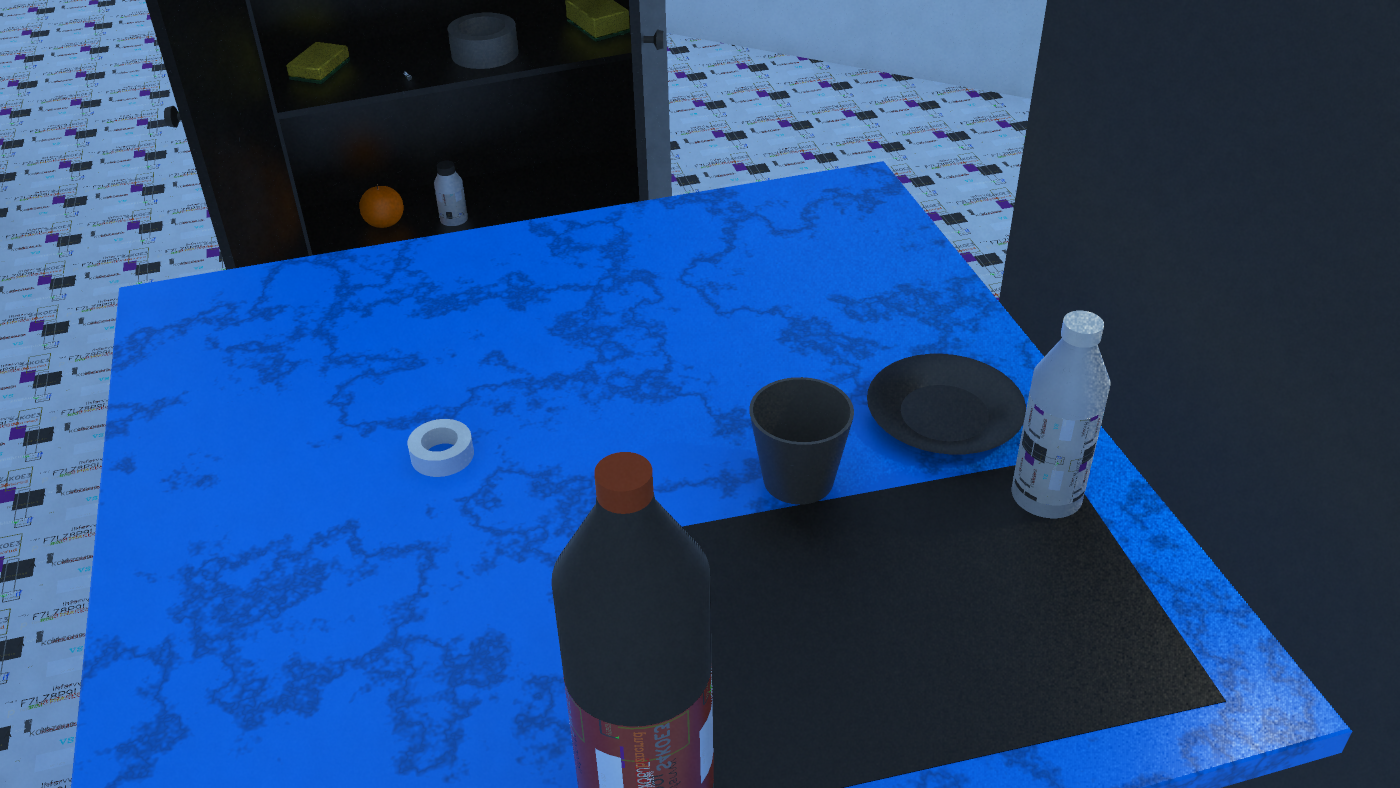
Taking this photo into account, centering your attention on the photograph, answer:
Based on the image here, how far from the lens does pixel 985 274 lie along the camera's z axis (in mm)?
2642

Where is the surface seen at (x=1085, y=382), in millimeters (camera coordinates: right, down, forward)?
(295, -9, 985)

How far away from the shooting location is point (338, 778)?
34.96 inches

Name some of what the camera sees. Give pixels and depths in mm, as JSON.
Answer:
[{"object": "bottle", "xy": [1062, 421], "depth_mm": 1004}, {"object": "cup", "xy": [800, 421], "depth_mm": 1110}]

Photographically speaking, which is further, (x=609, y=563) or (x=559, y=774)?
(x=559, y=774)

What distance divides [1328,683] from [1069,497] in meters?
0.389

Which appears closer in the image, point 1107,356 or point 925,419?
point 925,419

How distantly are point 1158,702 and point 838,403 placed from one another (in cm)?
33.9

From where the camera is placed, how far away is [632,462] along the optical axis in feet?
2.198

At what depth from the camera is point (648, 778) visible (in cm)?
76.2

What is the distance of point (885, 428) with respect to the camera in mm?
1136

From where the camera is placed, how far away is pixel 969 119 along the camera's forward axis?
3159 mm

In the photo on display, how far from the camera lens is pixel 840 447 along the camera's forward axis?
1052 mm

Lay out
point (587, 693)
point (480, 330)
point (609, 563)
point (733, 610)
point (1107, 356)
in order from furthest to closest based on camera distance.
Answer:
point (1107, 356) → point (480, 330) → point (733, 610) → point (587, 693) → point (609, 563)

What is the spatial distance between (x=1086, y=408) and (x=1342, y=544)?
13.97 inches

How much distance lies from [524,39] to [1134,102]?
3.721 feet

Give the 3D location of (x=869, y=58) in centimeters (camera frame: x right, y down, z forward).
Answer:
(44.2, -87.4, 336.2)

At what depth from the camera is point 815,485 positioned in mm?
1070
